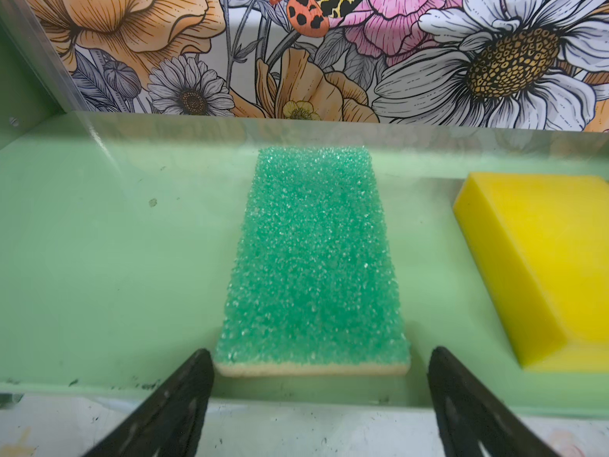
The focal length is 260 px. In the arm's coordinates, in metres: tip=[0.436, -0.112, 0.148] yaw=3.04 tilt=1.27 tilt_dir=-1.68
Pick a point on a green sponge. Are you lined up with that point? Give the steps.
Green sponge: pixel (312, 305)
Where the gripper would land if lowered straight down: (319, 367)
Gap right in the image ~ -0.003 m
Gap up in the image ~ 0.016 m
Image right, in the arm's axes = (cos(yaw), sin(yaw)) = (cos(3.04), sin(3.04)) = (-0.995, 0.101)
Image up, in the arm's axes = (-sin(yaw), cos(yaw)) = (-0.101, -0.995)
Move = gap right * image right + gap up * image up = -0.003 * (-0.995, 0.101) + 0.016 * (-0.101, -0.995) = (0.001, -0.016) m
Target = tip + move = (0.436, -0.112) + (0.001, -0.016) = (0.437, -0.128) m
Distance to move = sqrt(0.001**2 + (-0.016)**2) = 0.016 m
Lined up (within 0.02 m)? 0.016 < 0.02, so yes
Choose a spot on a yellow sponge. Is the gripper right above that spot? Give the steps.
Yellow sponge: pixel (596, 292)
Where the gripper would land if lowered straight down: (319, 367)
Gap right in the image ~ 0.100 m
Gap up in the image ~ 0.016 m
Image right, in the arm's axes = (cos(yaw), sin(yaw)) = (cos(3.04), sin(3.04)) = (-0.995, 0.101)
Image up, in the arm's axes = (-sin(yaw), cos(yaw)) = (-0.101, -0.995)
Move = gap right * image right + gap up * image up = 0.100 * (-0.995, 0.101) + 0.016 * (-0.101, -0.995) = (-0.101, -0.006) m
Target = tip + move = (0.436, -0.112) + (-0.101, -0.006) = (0.335, -0.118) m
Distance to move = sqrt((-0.101)**2 + (-0.006)**2) = 0.101 m
Lined up (within 0.02 m)? 0.101 >= 0.02, so no
